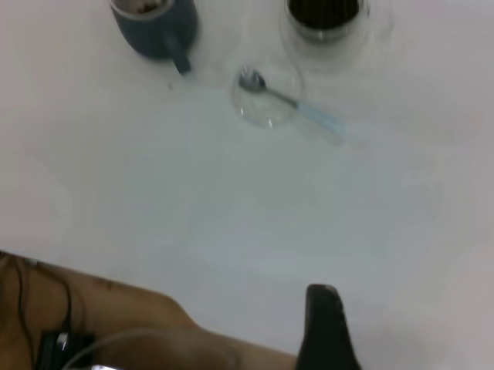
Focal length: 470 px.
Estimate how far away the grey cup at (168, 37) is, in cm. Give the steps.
Real size ≈ 8.2 cm
Endpoints: (124, 37), (195, 37)
Size in pixels = 195 − 124 = 71 px
Distance = focal length × real size / size in pixels = 470 × 8.2 / 71 = 54.3 cm
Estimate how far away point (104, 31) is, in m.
0.60
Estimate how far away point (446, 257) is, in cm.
49.7
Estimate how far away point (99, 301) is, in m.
0.53
